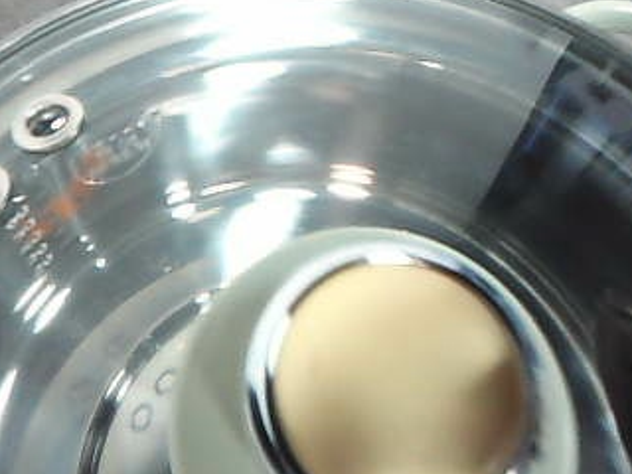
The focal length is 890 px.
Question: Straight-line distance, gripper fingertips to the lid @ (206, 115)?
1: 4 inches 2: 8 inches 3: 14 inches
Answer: 1

